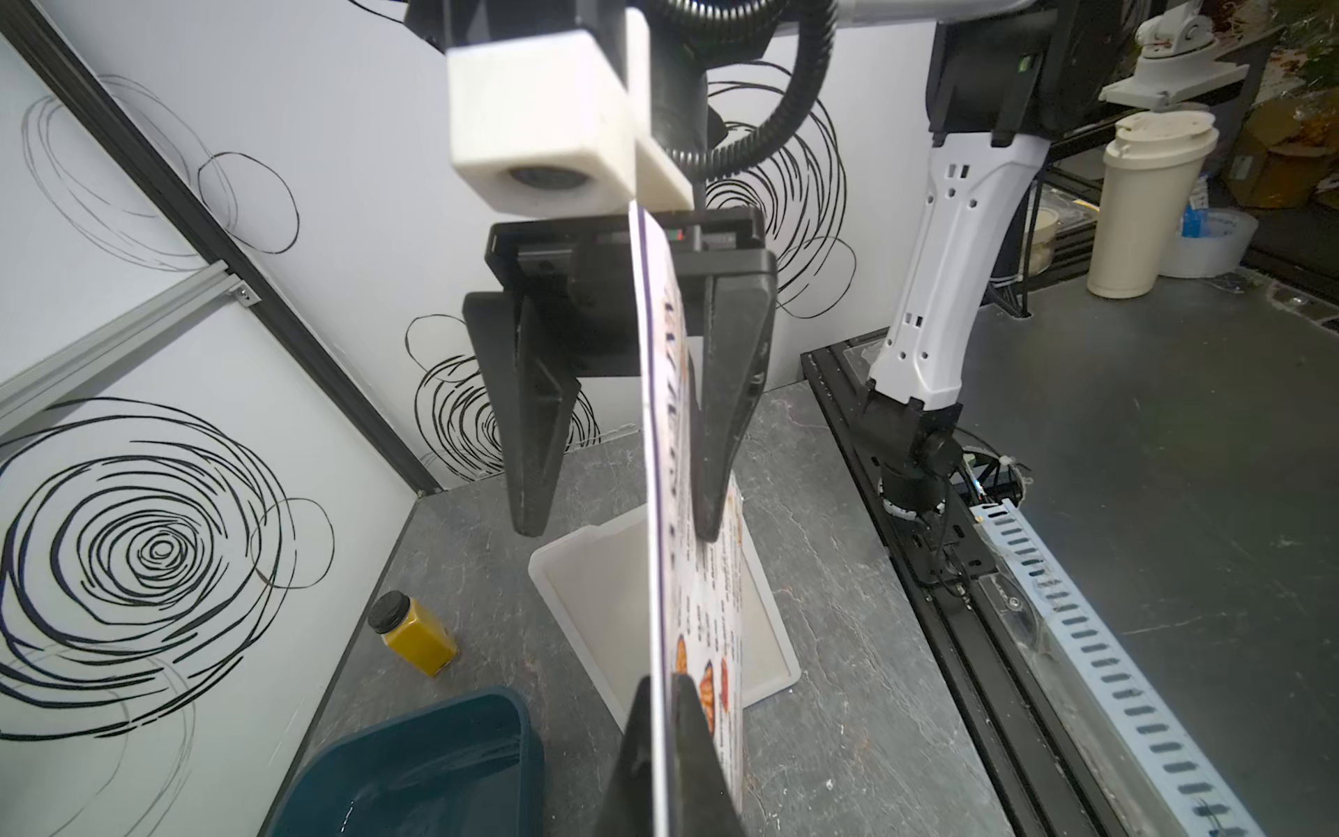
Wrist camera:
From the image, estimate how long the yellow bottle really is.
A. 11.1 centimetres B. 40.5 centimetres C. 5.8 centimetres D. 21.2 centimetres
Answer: A. 11.1 centimetres
